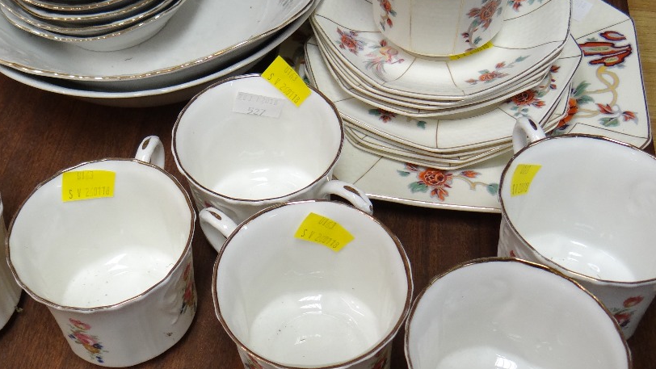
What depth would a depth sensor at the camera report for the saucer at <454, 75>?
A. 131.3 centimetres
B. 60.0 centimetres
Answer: B
